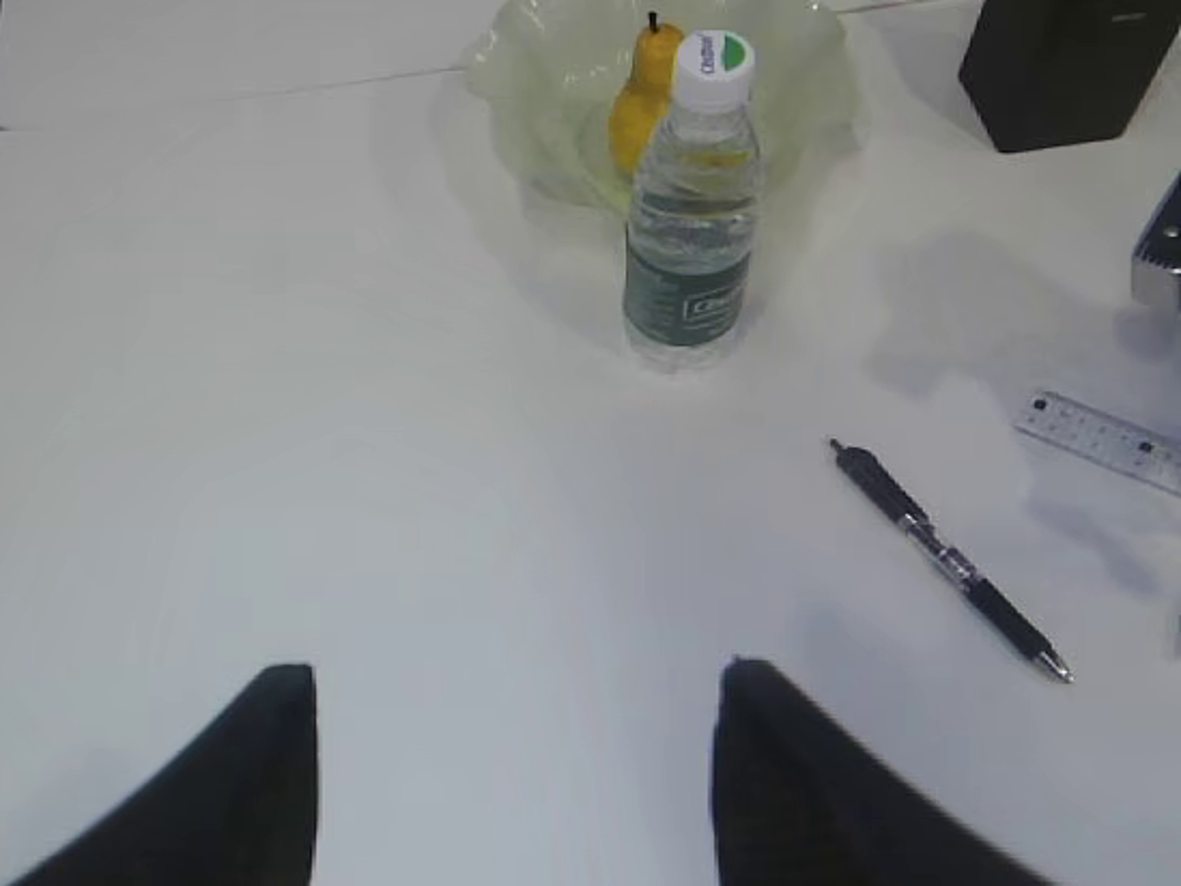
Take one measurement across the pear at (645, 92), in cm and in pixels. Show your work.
Actual size ~ 8.2 cm
Endpoints: (618, 169), (670, 23)
Apparent size = sqrt((670 - 618)**2 + (169 - 23)**2) = 155 px
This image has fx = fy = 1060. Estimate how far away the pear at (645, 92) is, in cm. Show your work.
Distance from the camera = focal length * actual size / apparent size = 1060 * 8.2 / 155 = 56.1 cm
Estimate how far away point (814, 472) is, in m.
0.519
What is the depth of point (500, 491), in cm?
52.6
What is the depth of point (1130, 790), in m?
0.433
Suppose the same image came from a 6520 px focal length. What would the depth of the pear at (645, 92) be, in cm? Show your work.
Distance from the camera = focal length * actual size / apparent size = 6520 * 8.2 / 155 = 344.9 cm
